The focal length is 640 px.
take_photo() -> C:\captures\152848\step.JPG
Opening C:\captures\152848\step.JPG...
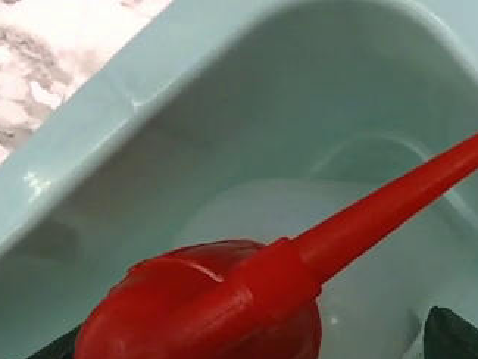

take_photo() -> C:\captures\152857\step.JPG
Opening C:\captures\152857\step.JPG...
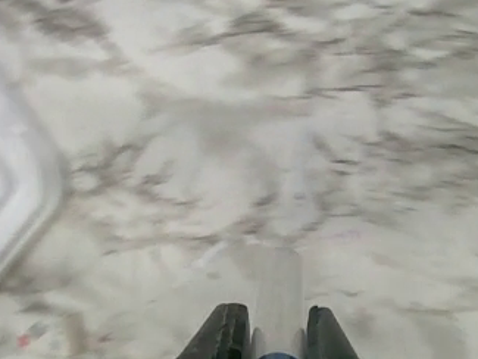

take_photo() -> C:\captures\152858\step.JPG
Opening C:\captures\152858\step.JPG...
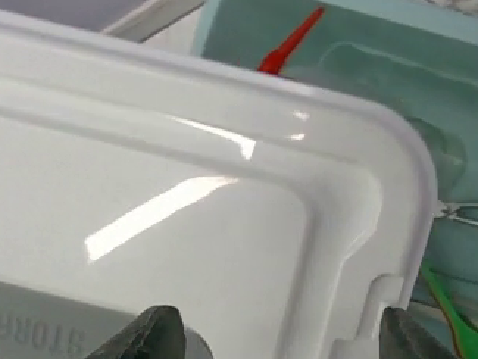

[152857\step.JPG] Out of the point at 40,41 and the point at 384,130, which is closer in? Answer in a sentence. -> Looking at the point at 40,41 and the point at 384,130, what sits nearer the lens is the point at 384,130.
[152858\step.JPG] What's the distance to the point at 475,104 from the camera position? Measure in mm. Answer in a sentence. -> The point at 475,104 lies at roughly 408 millimetres from the camera.
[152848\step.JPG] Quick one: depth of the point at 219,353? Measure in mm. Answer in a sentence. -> The range from the camera to the point at 219,353 is 96 millimetres.
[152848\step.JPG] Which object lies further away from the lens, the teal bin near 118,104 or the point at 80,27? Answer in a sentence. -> Comparing the point at 80,27 and the teal bin near 118,104, the more distant object is the point at 80,27.
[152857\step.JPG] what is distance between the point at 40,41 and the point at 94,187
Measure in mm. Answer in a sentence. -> The point at 94,187 lies at a distance from the point at 40,41 of about 110 millimetres.
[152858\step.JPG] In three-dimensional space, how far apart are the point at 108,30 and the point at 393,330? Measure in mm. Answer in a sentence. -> Taking depth into account, the point at 108,30 and the point at 393,330 are 658 millimetres apart.
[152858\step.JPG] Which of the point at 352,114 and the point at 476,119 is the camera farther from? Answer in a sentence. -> Between the point at 476,119 and the point at 352,114, the one that lies farther from the camera is the point at 476,119.
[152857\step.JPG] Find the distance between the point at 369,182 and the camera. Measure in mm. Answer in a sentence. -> Along the camera's viewing axis, the point at 369,182 is 360 millimetres out.
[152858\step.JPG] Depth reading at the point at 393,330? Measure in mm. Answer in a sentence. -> Relative to the camera, the point at 393,330 sits at a depth of 120 millimetres.
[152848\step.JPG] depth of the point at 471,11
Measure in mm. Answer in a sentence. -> The z-distance from the camera to the point at 471,11 is 87 millimetres.
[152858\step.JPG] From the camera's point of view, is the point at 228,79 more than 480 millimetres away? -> no
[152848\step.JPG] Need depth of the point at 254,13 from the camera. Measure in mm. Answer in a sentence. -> The point at 254,13 sits 96 millimetres from the camera.
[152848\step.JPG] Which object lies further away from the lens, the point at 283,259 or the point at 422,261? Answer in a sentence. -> Seen from the camera, of the point at 283,259 and the point at 422,261 the further one is the point at 422,261.
